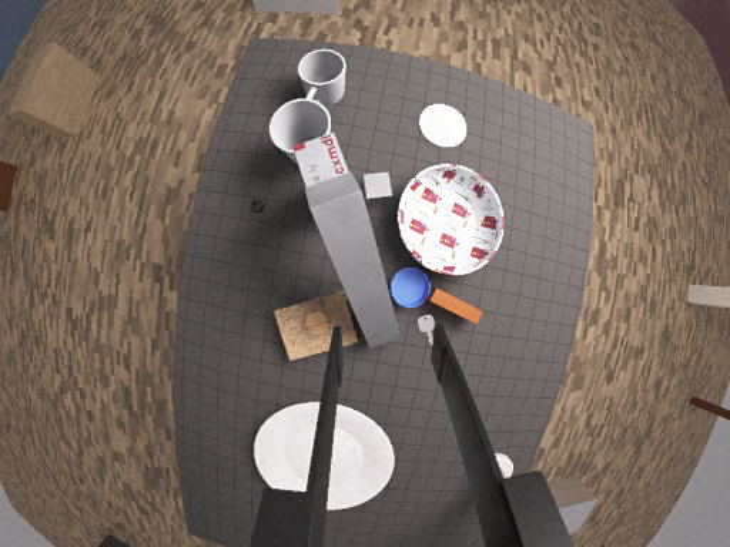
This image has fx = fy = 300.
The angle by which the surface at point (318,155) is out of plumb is 90°.
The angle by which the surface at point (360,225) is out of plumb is 46°.
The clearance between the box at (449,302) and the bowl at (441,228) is 2 centimeters.
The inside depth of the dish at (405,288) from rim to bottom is 2 centimeters.
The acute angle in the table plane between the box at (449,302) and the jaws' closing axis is 28°.
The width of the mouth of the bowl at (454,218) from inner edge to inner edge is 16 centimeters.
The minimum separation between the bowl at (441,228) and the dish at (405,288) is 1 centimeter.
